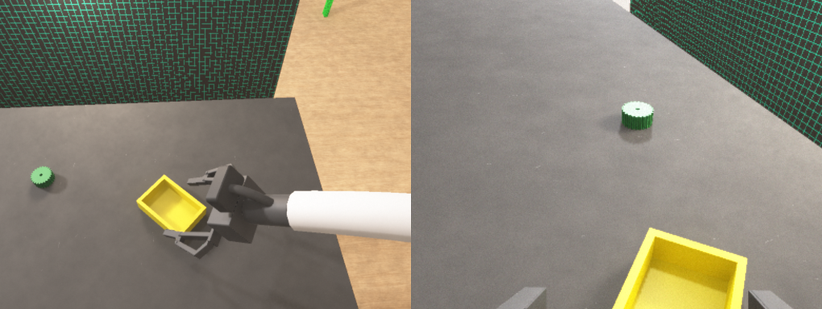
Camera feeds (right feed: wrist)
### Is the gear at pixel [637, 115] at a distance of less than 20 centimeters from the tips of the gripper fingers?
No

